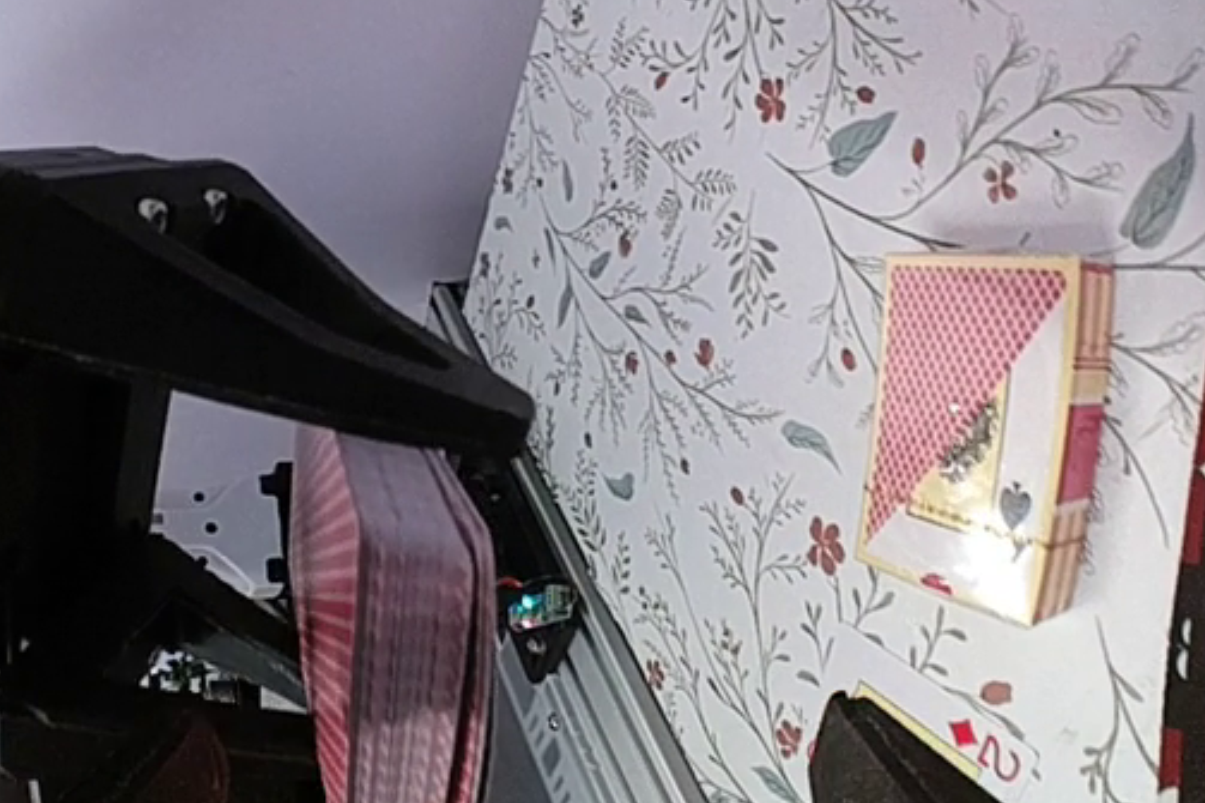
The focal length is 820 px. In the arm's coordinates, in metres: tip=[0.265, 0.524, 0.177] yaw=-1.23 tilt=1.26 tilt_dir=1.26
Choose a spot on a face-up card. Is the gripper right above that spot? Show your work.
Face-up card: at (942, 717)
Where the gripper would land: (514, 760)
Offset right in the image ≈ -0.062 m, after correcting for the viewing angle (in raw pixels, the point is right of the landing spot)
Offset up in the image ≈ -0.043 m, after correcting for the viewing angle (in raw pixels, the point is above the landing spot)
Image right, in the arm's axes = (cos(yaw), sin(yaw)) = (cos(-1.23), sin(-1.23)) = (0.334, -0.942)
Image up, in the arm's axes = (-sin(yaw), cos(yaw)) = (0.942, 0.334)
Move = offset right × image right + offset up × image up = -0.062 × (0.334, -0.942) + (-0.043) × (0.942, 0.334) = (-0.061, 0.044) m
New position = tip + move = (0.265, 0.524) + (-0.061, 0.044) = (0.204, 0.568) m
Distance to move = √((-0.061)² + 0.044²) = 0.075 m
Lined up (within 0.02 m)? 0.075 ≥ 0.02, so no
